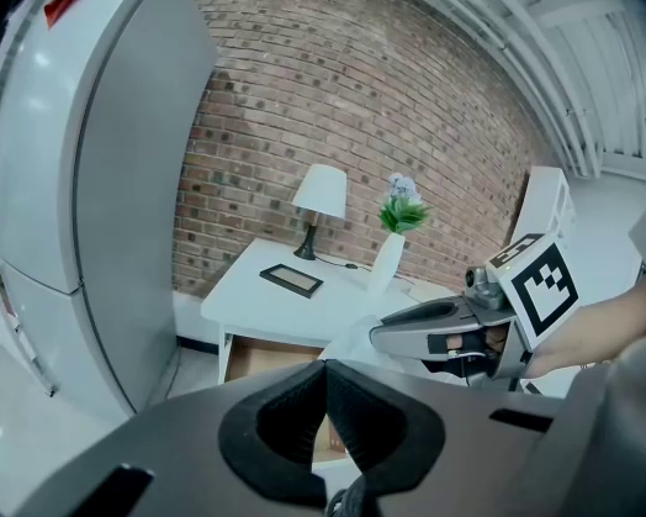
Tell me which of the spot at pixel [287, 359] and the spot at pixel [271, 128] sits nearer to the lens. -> The spot at pixel [287, 359]
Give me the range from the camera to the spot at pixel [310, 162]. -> 30.9 in
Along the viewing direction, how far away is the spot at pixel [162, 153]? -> 18.4 in
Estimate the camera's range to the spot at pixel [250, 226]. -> 32.4 in
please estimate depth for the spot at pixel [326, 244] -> 36.3 in
